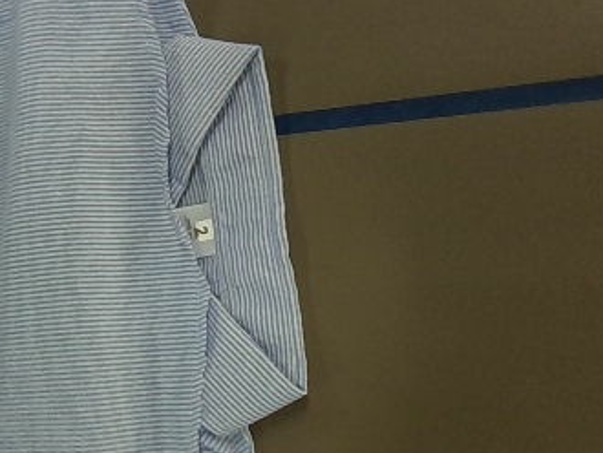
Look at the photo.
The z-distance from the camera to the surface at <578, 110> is 36.7 cm.
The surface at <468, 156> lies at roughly 37.7 cm from the camera.
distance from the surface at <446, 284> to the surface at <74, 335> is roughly 17.2 cm
